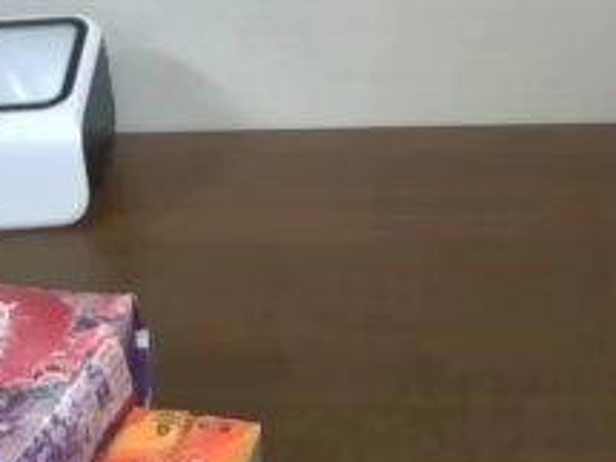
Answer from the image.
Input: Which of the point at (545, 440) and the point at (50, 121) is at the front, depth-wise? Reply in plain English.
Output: The point at (545, 440) sits closer.
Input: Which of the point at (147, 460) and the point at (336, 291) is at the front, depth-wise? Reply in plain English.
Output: The point at (147, 460) sits closer.
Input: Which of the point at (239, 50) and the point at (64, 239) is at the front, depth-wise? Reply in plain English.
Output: The point at (64, 239) sits closer.
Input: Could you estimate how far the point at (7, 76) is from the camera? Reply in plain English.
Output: 553 mm.
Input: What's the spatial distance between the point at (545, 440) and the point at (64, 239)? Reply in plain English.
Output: Around 295 mm.
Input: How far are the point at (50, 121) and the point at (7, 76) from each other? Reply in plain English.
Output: The distance is about 58 mm.
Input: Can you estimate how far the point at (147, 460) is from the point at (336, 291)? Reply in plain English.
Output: About 162 mm apart.
